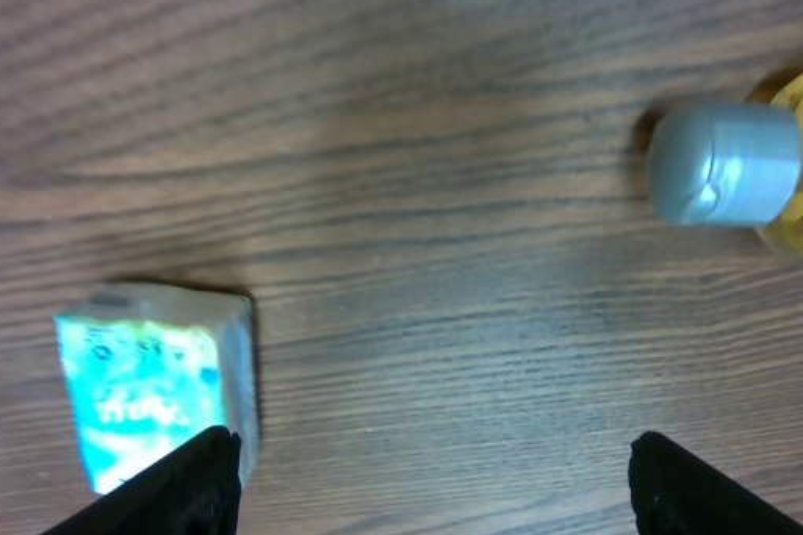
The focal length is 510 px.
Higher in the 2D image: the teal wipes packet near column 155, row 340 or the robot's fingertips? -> The teal wipes packet near column 155, row 340.
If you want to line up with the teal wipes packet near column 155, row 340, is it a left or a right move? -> Left.
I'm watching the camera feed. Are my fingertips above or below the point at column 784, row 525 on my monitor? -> Above.
